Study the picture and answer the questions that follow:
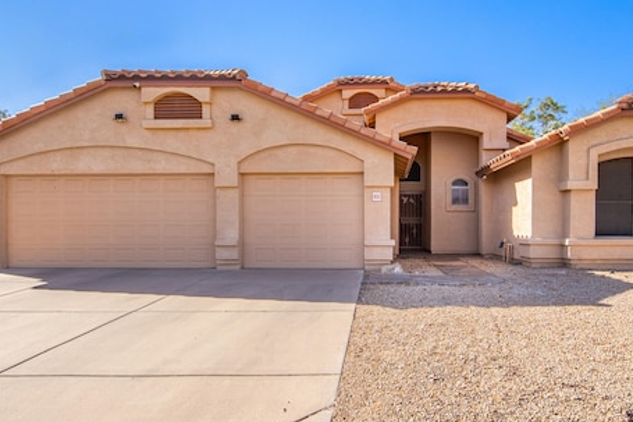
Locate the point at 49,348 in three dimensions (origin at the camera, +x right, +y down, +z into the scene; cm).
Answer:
(-302, 158, 548)

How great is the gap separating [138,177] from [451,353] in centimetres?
963

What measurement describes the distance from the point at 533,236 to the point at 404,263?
139 inches

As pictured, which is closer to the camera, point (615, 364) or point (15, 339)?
point (615, 364)

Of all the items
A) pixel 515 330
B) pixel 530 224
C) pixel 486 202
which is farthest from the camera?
pixel 486 202

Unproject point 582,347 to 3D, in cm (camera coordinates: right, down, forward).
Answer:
(298, 153, 470)

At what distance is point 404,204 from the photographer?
17023 millimetres

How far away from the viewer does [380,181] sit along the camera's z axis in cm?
1078

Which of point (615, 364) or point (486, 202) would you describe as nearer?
point (615, 364)

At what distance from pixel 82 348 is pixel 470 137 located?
44.4 feet

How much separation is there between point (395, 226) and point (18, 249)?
422 inches

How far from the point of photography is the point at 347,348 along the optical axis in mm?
5059

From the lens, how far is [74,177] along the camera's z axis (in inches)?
478

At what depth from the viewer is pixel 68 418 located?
12.2 feet

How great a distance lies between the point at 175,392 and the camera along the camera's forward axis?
4.13m

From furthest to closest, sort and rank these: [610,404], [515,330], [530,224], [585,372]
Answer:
[530,224] → [515,330] → [585,372] → [610,404]

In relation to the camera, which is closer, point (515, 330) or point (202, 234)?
point (515, 330)

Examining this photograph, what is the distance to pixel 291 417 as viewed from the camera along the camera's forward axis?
3536mm

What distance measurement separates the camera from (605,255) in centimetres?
1055

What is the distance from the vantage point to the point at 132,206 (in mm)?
11914

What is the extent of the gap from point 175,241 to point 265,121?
148 inches

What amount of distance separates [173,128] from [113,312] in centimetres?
569

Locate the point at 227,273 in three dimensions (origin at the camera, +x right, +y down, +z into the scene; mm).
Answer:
(-2035, 1465, 10722)
